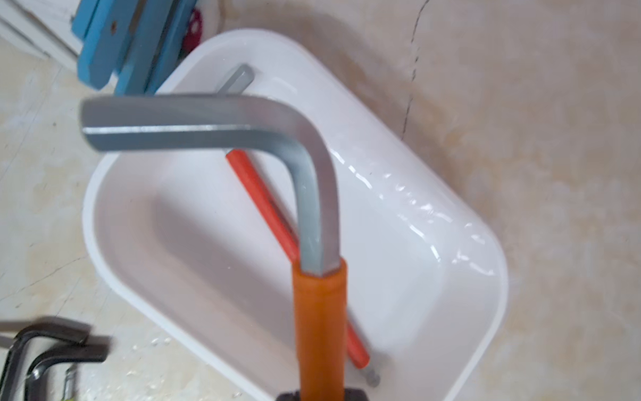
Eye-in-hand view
- How much farther from the viewer is the surface at column 625, row 368 than the surface at column 151, row 224? A rough figure will do.
- 9 cm
- What distance is the surface at column 97, row 183 from the camera at? A rough figure will do.
- 19 cm
- In three-dimensional space, how far apart are the surface at column 97, row 183 and the surface at column 625, row 368? A rough figure will do.
- 46 cm
